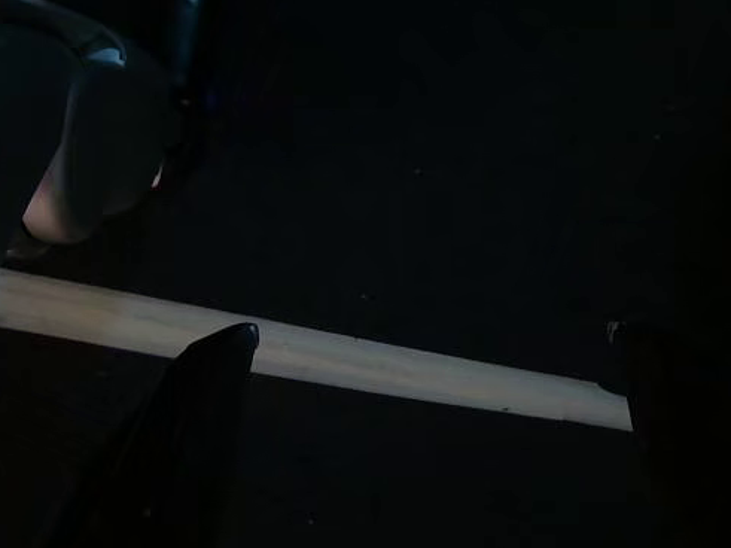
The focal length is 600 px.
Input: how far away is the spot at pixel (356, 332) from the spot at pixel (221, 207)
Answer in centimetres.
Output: Straight line: 18.4 cm.
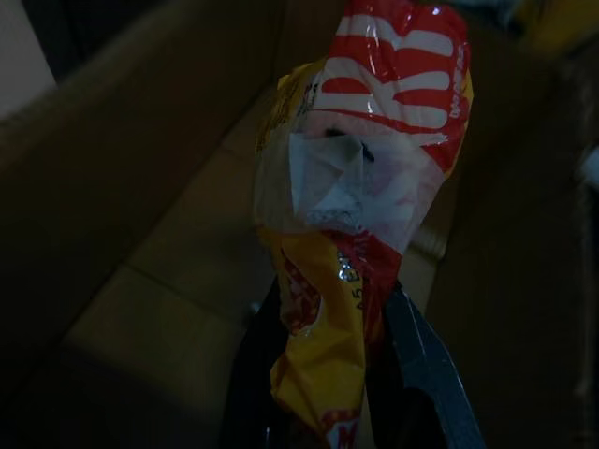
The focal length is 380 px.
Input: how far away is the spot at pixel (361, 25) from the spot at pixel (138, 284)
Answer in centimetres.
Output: Straight line: 33.3 cm.
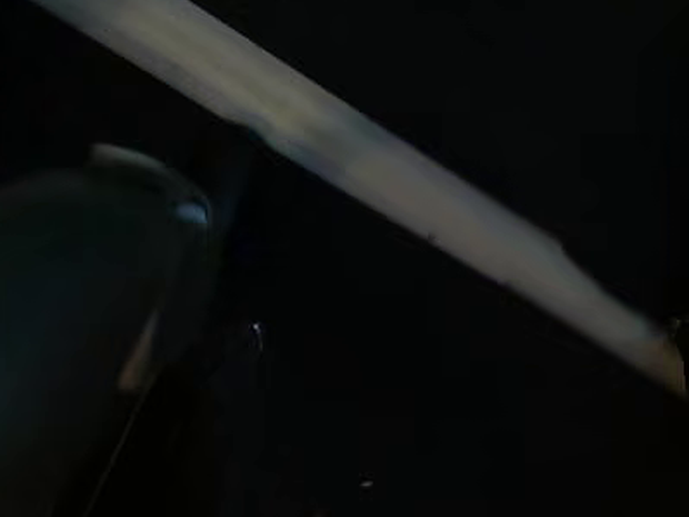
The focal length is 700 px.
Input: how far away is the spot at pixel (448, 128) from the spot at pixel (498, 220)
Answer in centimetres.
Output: Straight line: 9.8 cm.
